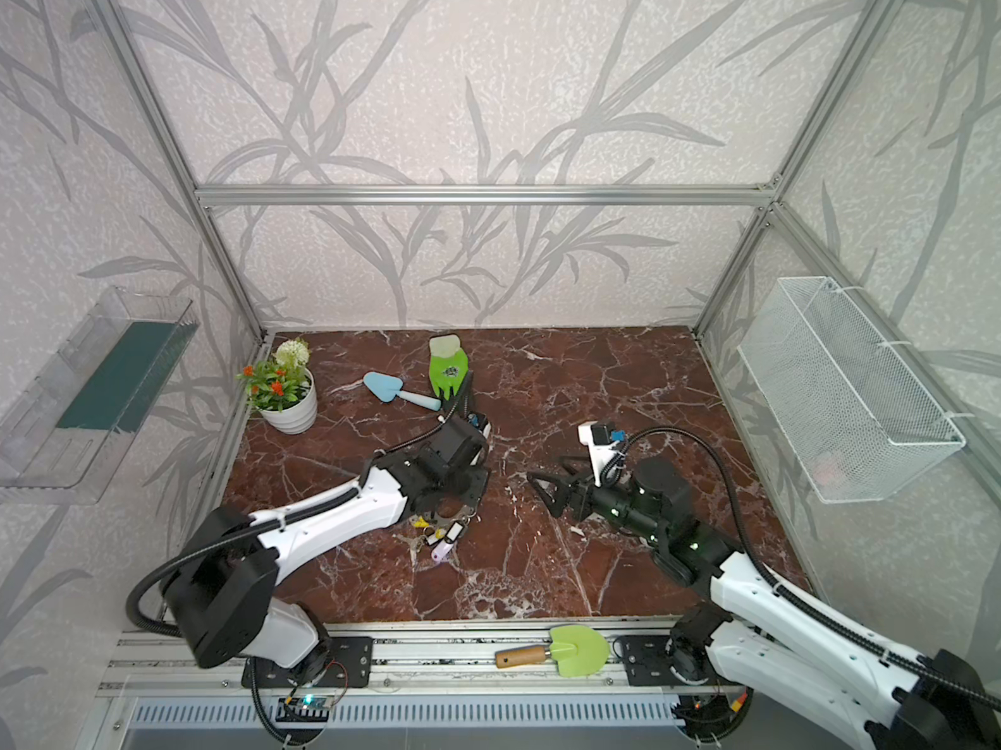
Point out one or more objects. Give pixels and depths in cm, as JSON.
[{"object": "white wire mesh basket", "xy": [853, 435], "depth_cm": 77.8}, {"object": "green toy shovel wooden handle", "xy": [582, 644], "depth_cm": 76.2}]
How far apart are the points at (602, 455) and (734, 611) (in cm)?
23.8
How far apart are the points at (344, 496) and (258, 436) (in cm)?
60.1
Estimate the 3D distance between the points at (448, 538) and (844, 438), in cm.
69.6
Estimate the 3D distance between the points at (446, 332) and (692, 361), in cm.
62.9
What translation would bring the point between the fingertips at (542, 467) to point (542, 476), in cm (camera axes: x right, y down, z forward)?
-1.0, 0.0, -6.0
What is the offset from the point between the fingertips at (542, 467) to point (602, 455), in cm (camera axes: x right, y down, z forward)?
7.6, -3.4, -7.8
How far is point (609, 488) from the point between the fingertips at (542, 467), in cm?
11.9
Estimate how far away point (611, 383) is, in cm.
113.0
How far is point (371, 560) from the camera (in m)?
0.86
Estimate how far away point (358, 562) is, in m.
0.85
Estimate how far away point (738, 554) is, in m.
0.57
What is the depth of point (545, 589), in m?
0.82
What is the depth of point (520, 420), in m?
1.06
